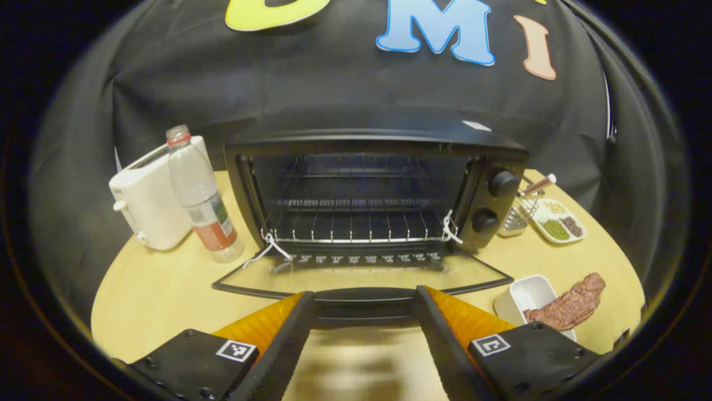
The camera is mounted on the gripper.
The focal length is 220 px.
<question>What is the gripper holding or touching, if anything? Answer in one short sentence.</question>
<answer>The gripper is at the black handle of the open oven door.</answer>
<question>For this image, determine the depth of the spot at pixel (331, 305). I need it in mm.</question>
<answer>137 millimetres.</answer>
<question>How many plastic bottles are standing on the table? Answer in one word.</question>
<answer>One</answer>
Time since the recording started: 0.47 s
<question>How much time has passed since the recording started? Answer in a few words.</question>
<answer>0.47 s</answer>
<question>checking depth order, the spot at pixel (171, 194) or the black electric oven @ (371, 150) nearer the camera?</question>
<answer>The black electric oven @ (371, 150).</answer>
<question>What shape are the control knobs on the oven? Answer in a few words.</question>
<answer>Round</answer>
